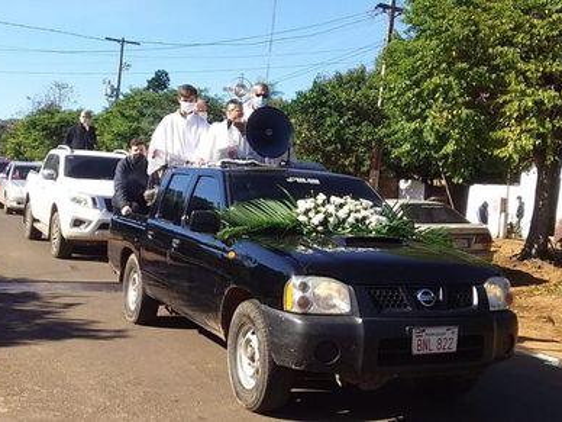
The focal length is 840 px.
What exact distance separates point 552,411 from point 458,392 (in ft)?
2.22

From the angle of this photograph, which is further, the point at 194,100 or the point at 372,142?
the point at 372,142

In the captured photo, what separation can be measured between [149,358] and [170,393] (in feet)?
3.39

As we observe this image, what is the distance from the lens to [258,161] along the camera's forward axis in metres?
7.95

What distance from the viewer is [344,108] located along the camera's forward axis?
28691 millimetres

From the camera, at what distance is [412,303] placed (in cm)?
510

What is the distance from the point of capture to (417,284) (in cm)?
514

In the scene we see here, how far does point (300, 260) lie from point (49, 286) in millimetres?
6221

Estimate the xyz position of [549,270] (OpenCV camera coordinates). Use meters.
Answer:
(5.13, 1.13, 15.94)

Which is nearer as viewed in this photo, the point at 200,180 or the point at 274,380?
the point at 274,380

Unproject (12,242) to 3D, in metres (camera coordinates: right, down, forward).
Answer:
(-4.88, 0.58, 15.40)

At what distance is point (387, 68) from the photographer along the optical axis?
697 inches

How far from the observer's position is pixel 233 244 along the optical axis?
5.98 meters

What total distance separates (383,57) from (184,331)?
10789 mm

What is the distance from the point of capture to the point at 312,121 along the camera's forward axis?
94.3ft

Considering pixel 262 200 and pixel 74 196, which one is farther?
pixel 74 196

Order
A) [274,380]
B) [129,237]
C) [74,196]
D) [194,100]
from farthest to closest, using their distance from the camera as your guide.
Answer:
[74,196] → [194,100] → [129,237] → [274,380]

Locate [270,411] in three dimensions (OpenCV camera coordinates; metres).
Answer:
(-0.07, 1.30, 5.47)

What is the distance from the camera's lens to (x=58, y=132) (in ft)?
182

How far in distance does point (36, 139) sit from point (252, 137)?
51602 millimetres

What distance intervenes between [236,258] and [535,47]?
9959 mm

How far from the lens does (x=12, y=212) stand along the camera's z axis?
23153mm

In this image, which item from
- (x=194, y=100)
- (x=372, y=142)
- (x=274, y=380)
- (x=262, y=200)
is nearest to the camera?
(x=274, y=380)
